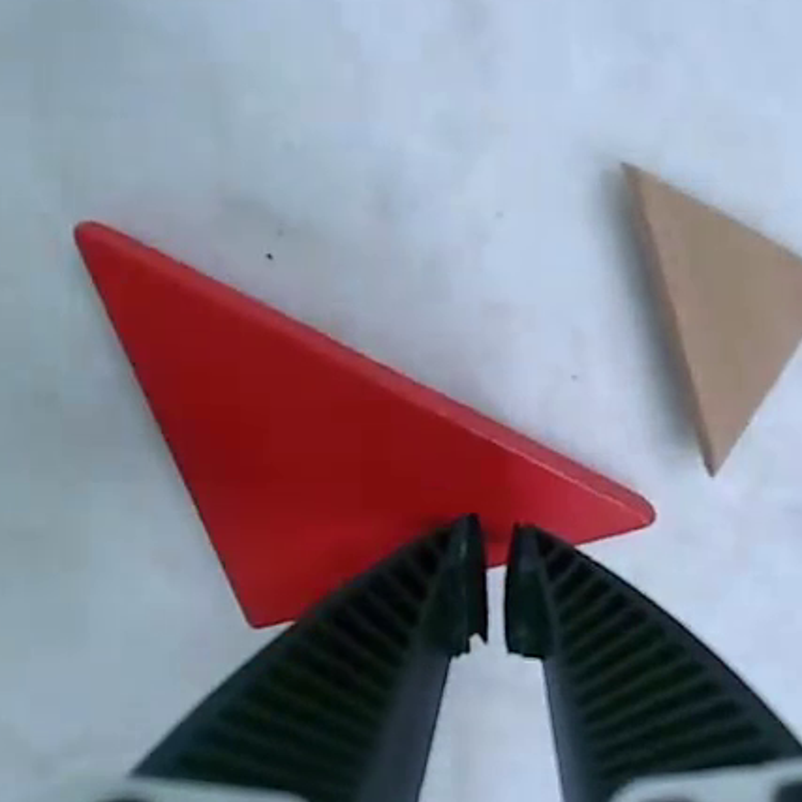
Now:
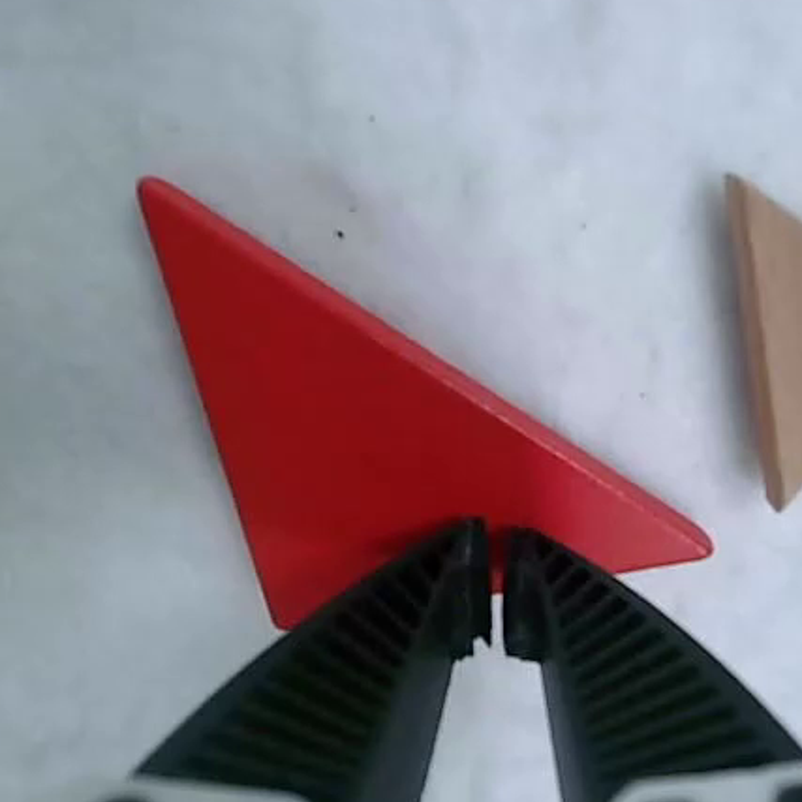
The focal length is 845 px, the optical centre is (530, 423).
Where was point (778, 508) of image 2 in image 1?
[712, 473]
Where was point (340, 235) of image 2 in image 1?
[270, 257]
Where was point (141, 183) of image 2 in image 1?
[78, 228]
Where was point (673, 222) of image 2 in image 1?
[580, 212]
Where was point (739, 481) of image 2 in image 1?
[671, 450]
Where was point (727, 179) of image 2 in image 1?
[622, 167]
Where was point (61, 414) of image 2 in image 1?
[31, 448]
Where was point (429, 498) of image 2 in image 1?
[378, 495]
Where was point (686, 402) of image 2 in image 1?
[614, 381]
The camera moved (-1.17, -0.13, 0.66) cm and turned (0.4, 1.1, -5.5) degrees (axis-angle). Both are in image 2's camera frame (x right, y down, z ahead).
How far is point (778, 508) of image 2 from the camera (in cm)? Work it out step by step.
Match in image 1: (712, 473)
Lens distortion: small
Without the rotation = (712, 473) rotated by (-0.4, -1.1, 5.5) degrees = (689, 495)
Disparity in x = 689 - 778 = -89 px
Pixels from centre = 689 - 530 = 159 px
Depth = (focal length * move right - pixels from centre * move ahead) / disparity = (845 * (-1.17) - 159 * 0.66) / (-89) = (-988.65 - 104.94) / (-89) = -1093.59 / (-89) = 12.3 cm
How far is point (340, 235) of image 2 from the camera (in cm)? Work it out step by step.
Match in image 1: (270, 257)
Lens distortion: small
Without the rotation = (270, 257) rotated by (-0.4, -1.1, 5.5) degrees = (270, 237)
Disparity in x = 270 - 340 = -70 px
Pixels from centre = 270 - 530 = -260 px
Depth = (focal length * move right - pixels from centre * move ahead) / disparity = (845 * (-1.17) - (-260) * 0.66) / (-70) = (-988.65 - (-171.6)) / (-70) = -817.05 / (-70) = 11.7 cm
